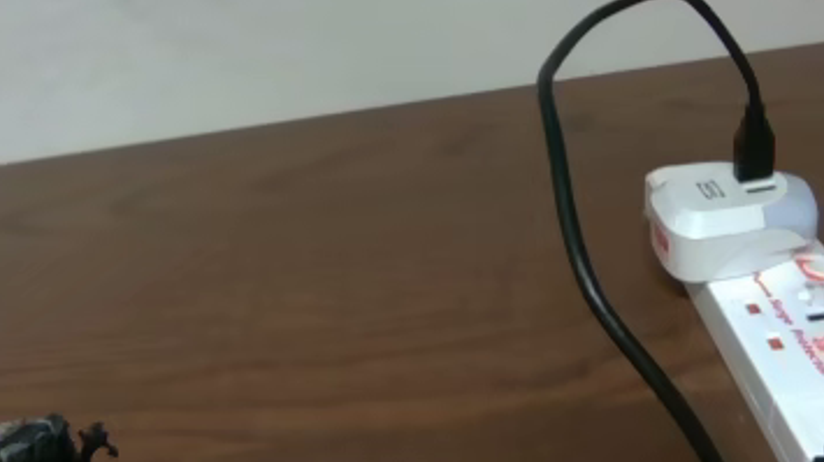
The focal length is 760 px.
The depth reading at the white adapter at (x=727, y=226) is 330 mm.
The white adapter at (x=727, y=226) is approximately 71 mm in width.
